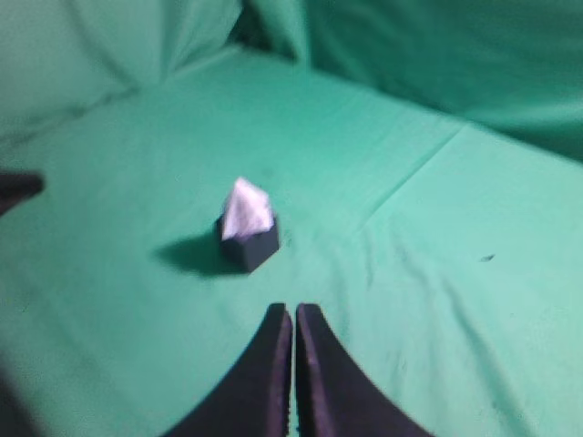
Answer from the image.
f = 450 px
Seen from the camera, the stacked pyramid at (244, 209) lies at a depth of 549 mm.
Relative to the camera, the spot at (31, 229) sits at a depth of 677 mm.
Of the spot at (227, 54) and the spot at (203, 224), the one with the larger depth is the spot at (227, 54).
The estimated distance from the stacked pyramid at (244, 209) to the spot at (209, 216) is 138 mm.
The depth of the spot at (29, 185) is 537 mm.
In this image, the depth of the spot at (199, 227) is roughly 652 mm.
